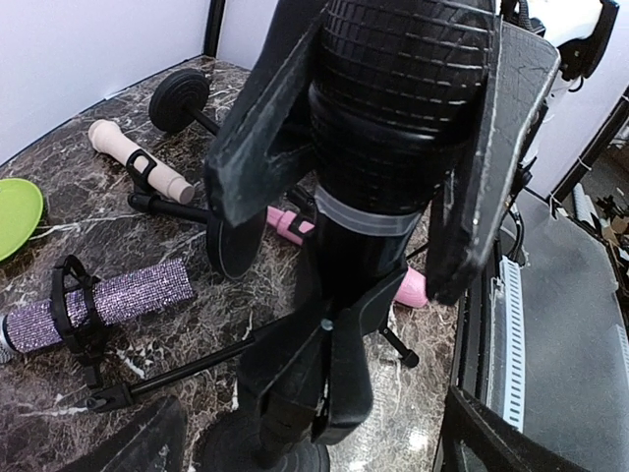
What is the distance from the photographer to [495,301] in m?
0.445

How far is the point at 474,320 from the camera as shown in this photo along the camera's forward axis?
16.35 inches

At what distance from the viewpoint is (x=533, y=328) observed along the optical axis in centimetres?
43.1

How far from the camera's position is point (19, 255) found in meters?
0.299

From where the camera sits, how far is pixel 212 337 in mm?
317

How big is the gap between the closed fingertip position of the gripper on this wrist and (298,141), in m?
0.081

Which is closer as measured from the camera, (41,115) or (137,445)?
(137,445)

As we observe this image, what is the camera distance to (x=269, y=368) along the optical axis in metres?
0.088

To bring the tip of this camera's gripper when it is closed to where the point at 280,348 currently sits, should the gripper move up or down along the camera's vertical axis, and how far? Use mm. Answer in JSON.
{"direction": "up", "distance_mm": 22}

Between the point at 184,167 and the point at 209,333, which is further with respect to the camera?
the point at 184,167

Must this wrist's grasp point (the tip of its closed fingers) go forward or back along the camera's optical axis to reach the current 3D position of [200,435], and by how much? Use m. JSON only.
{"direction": "forward", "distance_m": 0.159}

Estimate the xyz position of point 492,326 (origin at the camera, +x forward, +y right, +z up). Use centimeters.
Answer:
(41.2, 26.1, -12.5)

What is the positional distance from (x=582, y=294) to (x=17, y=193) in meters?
0.996

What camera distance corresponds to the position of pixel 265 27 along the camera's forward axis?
0.744 metres

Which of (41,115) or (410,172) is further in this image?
(41,115)

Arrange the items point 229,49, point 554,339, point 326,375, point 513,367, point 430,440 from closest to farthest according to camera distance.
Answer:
point 326,375
point 430,440
point 513,367
point 554,339
point 229,49

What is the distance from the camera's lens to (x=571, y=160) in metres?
0.648

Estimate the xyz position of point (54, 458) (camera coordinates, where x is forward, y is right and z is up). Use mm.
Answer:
(191, -219, -192)

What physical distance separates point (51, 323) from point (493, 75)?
31.9 centimetres

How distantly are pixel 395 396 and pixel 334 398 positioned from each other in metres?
0.282

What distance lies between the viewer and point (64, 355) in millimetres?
254

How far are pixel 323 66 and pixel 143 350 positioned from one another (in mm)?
308

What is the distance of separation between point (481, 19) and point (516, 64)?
21 mm

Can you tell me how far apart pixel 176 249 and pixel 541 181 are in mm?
851

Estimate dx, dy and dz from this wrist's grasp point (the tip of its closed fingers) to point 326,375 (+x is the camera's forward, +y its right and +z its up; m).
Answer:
(-0.001, 0.003, 0.015)

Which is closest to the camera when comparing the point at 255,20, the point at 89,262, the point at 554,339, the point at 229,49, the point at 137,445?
the point at 137,445

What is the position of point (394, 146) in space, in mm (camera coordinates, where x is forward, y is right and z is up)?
(70, 19, 20)
